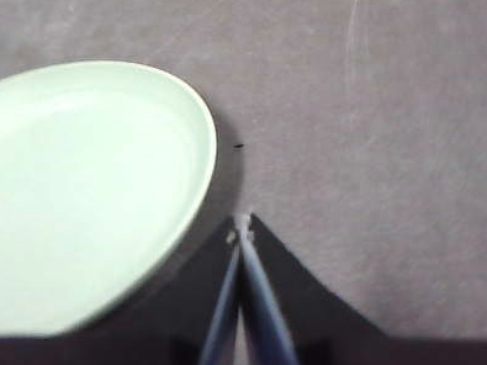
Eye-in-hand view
left/right shift for the plate at (x=24, y=196) - Left 119 millimetres
end effector approach offset of the plate at (x=24, y=196) - 154 millimetres
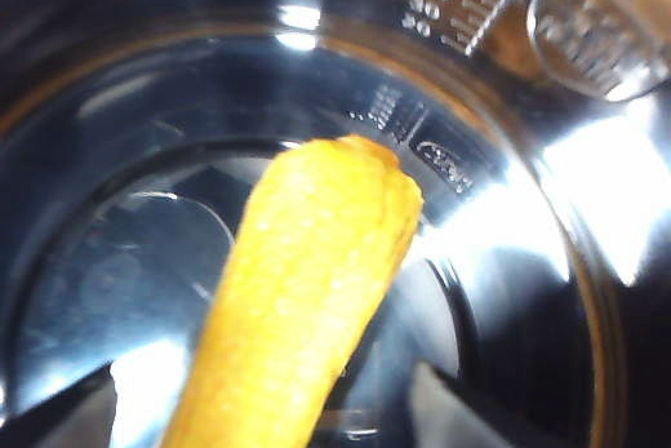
left/right shift for the corn - Right 2 millimetres
